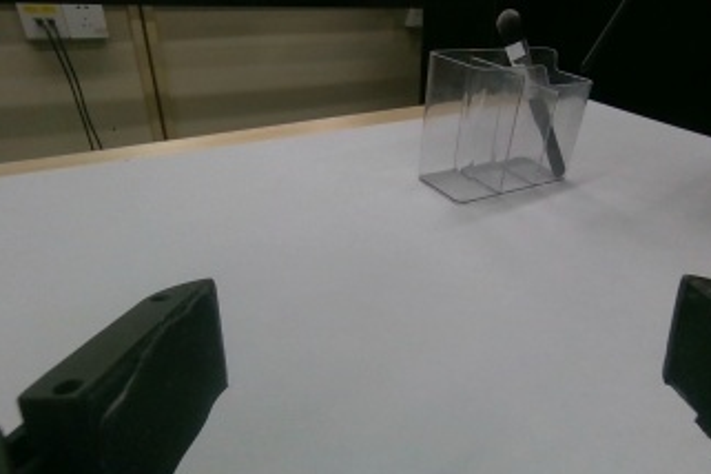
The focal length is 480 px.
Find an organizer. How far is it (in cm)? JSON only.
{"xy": [506, 109], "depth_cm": 34.0}
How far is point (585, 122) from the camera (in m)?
0.582
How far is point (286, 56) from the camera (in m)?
1.472
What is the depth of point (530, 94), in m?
0.346
